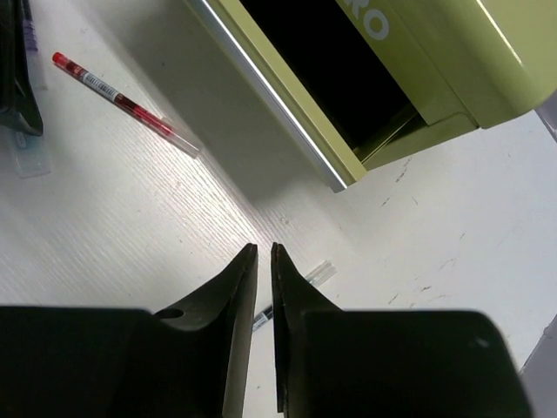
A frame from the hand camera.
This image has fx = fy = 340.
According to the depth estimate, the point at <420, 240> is thirty-eight centimetres from the camera.
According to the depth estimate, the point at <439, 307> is thirty-eight centimetres from the camera.
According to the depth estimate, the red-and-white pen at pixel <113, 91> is twenty-nine centimetres from the camera.
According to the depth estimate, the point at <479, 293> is forty centimetres from the camera.
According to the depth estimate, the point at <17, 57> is twenty-two centimetres from the camera.
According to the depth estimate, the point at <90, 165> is twenty-nine centimetres from the camera.
